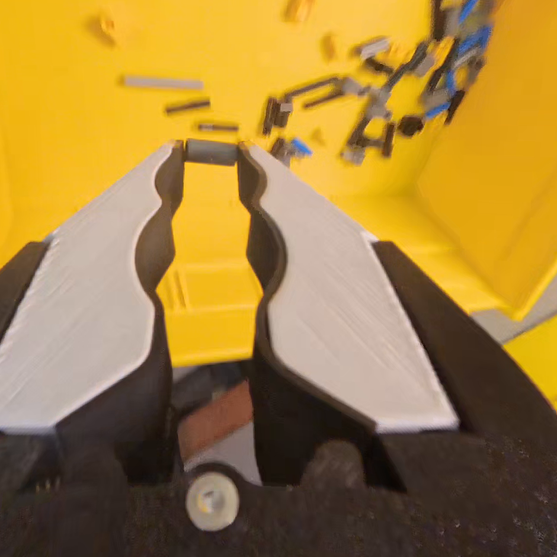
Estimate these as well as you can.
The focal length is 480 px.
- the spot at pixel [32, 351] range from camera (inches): 3
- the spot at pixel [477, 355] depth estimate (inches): 3
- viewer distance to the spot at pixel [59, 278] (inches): 3
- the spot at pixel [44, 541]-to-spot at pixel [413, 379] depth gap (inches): 1
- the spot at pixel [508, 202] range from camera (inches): 11
